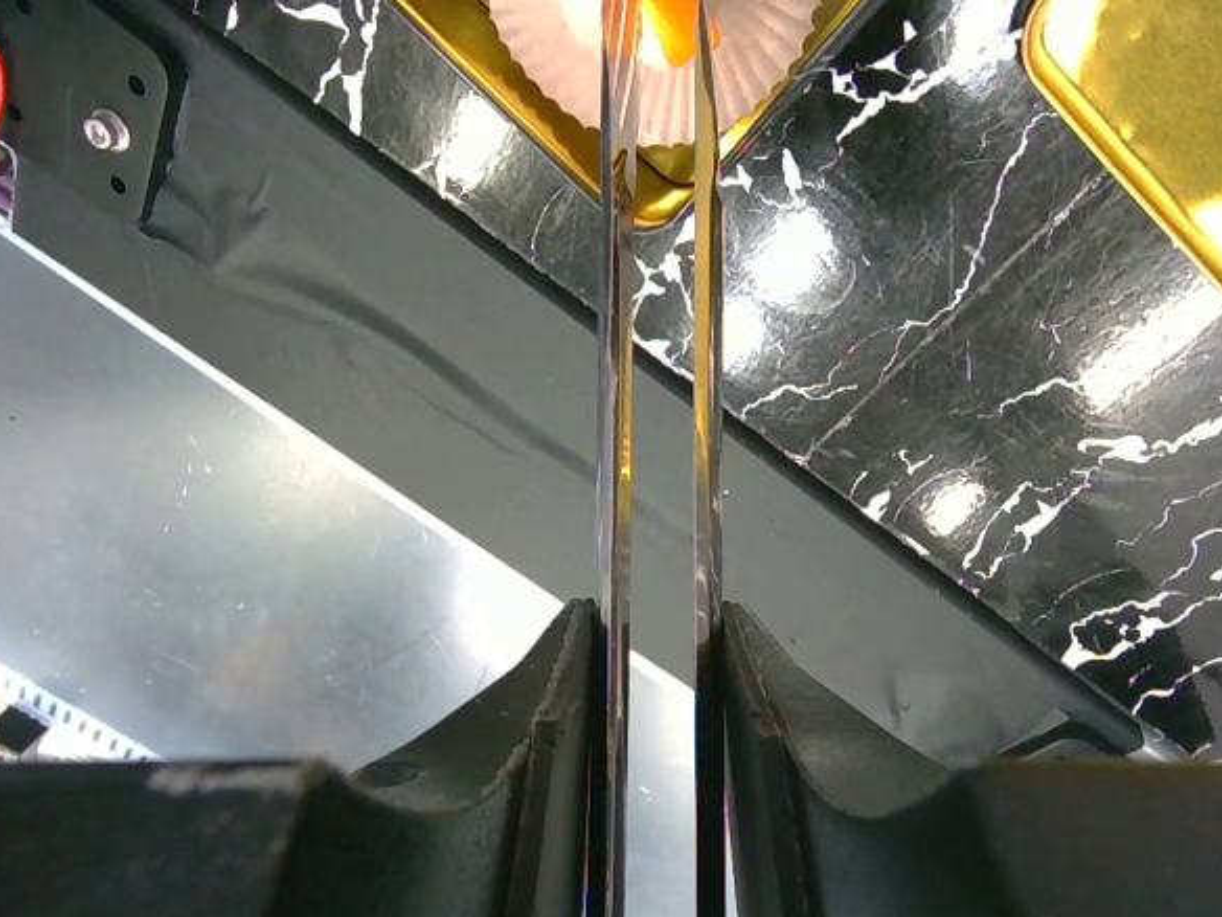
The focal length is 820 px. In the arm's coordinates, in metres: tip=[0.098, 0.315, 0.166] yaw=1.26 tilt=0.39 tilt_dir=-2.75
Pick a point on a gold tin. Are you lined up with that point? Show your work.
Gold tin: at (1195, 95)
Where the gripper would land: (781, 324)
Gap right in the picture ≈ 0.105 m
Gap up in the picture ≈ 0.072 m
Picture right, in the arm's axes = (cos(yaw), sin(yaw)) = (cos(1.26), sin(1.26)) = (0.306, 0.952)
Picture up, in the arm's axes = (-sin(yaw), cos(yaw)) = (-0.952, 0.306)
Move = gap right * picture right + gap up * picture up = 0.105 * (0.306, 0.952) + 0.072 * (-0.952, 0.306) = (-0.036, 0.122) m
Goal = tip + move = (0.098, 0.315) + (-0.036, 0.122) = (0.062, 0.437) m
Distance to move = sqrt((-0.036)^2 + 0.122^2) = 0.127 m
Lined up (within 0.02 m)? 0.127 >= 0.02, so no
